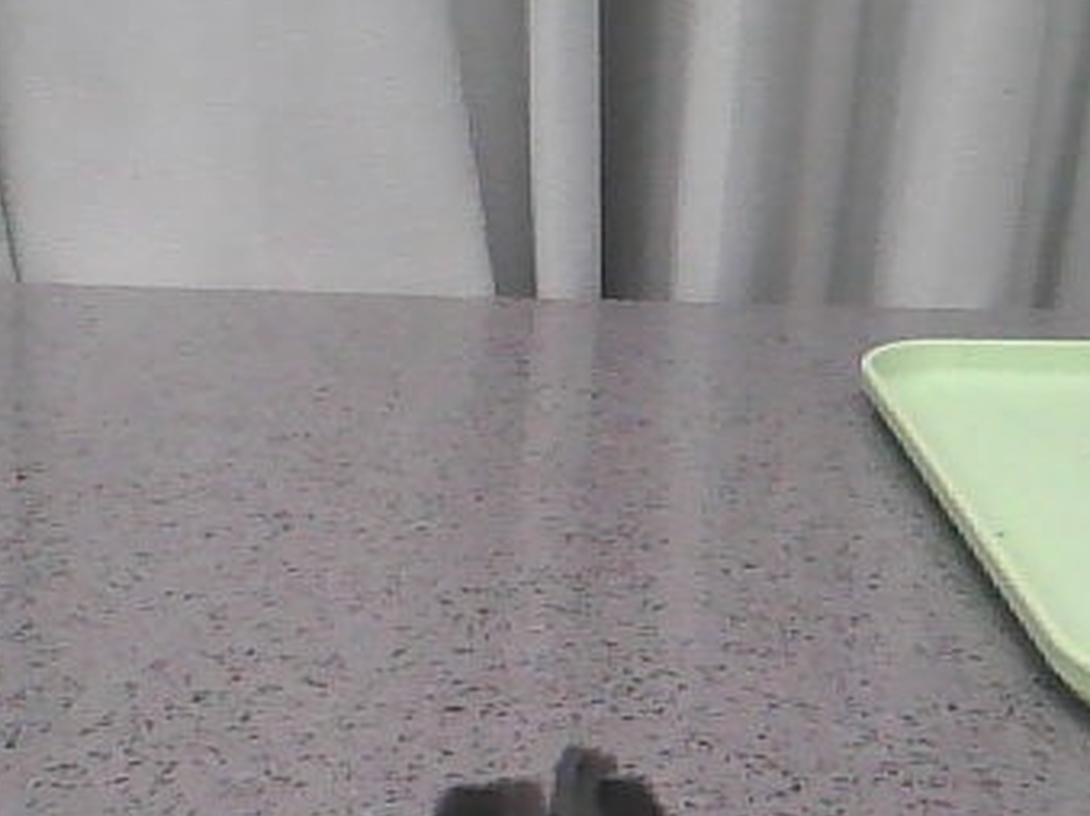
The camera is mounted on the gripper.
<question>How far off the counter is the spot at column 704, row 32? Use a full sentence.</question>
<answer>The spot at column 704, row 32 is 10.3 cm above the counter.</answer>
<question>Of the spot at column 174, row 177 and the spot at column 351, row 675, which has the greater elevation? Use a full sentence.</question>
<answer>Of the spot at column 174, row 177 and the spot at column 351, row 675, the spot at column 174, row 177 is higher.</answer>
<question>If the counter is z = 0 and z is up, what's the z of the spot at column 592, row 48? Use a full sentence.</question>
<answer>Relative to the counter, the height of the spot at column 592, row 48 is 9.7 cm.</answer>
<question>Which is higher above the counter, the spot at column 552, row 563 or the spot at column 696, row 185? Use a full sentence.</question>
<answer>Of the spot at column 552, row 563 and the spot at column 696, row 185, the spot at column 696, row 185 is higher.</answer>
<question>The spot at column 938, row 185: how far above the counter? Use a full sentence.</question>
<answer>Relative to the counter, the height of the spot at column 938, row 185 is 4.6 cm.</answer>
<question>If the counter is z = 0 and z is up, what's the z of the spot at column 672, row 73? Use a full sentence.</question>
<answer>The spot at column 672, row 73 is 8.7 cm above the counter.</answer>
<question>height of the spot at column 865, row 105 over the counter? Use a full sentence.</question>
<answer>Relative to the counter, the height of the spot at column 865, row 105 is 7.4 cm.</answer>
